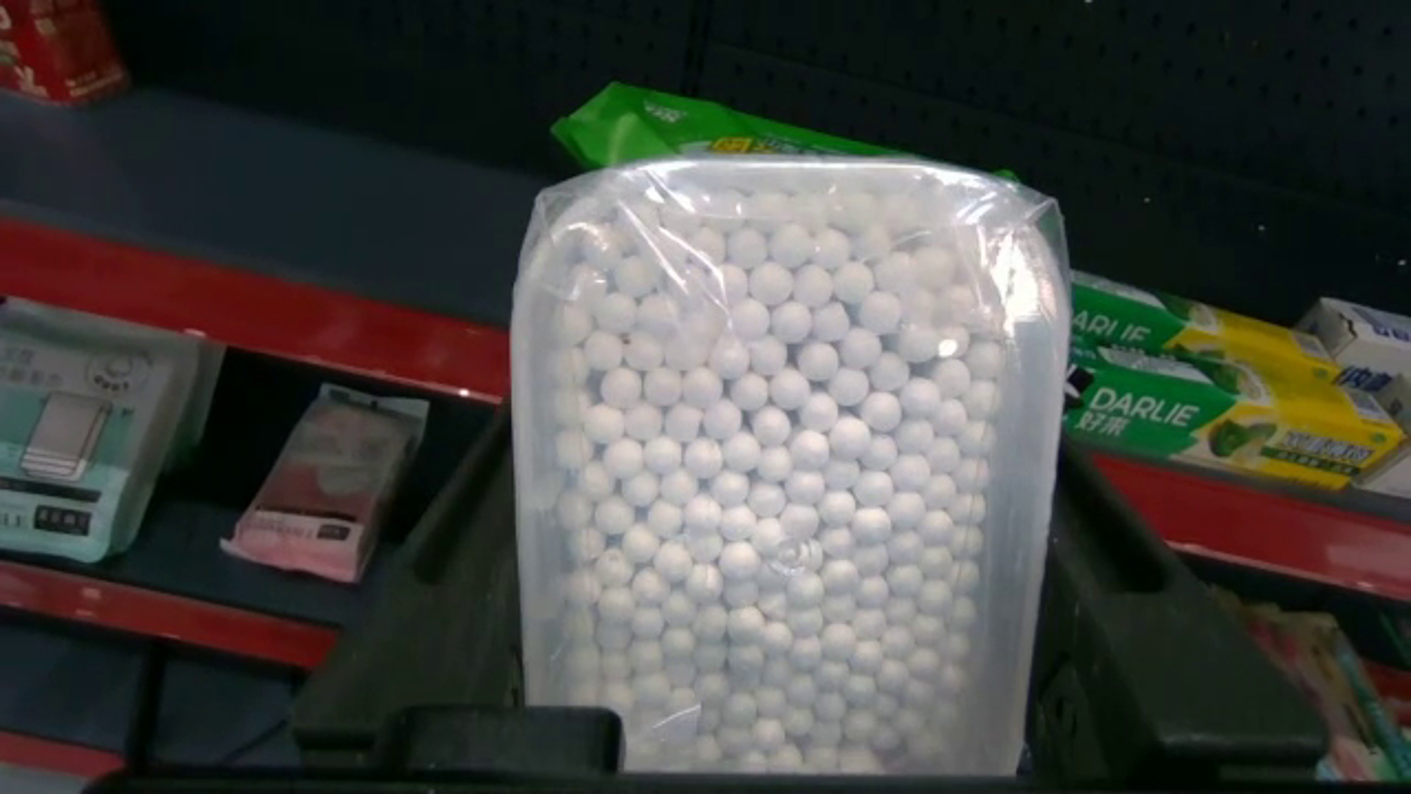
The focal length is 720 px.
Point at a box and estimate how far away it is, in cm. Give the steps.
Location: (1202, 411)
Edges: (1223, 466), (1242, 362)
Size in pixels = √((1242 - 1223)² + (466 - 362)²) = 106 px
True size ≈ 5.6 cm
Depth = focal length × true size / size in pixels = 720 × 5.6 / 106 = 38.0 cm
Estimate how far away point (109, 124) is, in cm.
40.6
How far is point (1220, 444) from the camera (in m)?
0.375
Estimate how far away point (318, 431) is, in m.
0.761
